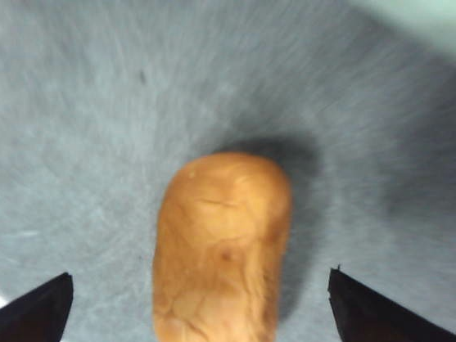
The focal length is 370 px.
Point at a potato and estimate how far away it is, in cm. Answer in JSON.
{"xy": [223, 220], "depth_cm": 12.1}
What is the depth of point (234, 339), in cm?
12.6
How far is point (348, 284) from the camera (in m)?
0.109
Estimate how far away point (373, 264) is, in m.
0.159
